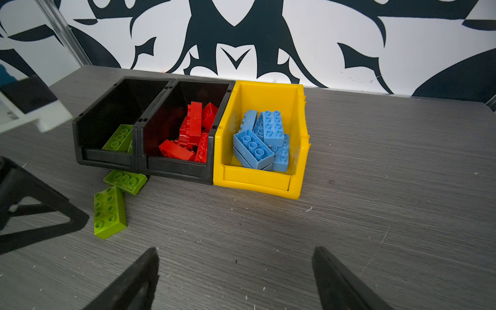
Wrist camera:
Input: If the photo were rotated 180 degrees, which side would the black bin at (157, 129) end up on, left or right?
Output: Right
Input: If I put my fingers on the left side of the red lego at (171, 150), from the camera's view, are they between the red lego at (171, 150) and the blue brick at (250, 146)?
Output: No
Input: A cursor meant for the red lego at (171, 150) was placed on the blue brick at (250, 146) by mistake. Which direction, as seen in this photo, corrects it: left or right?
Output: Left
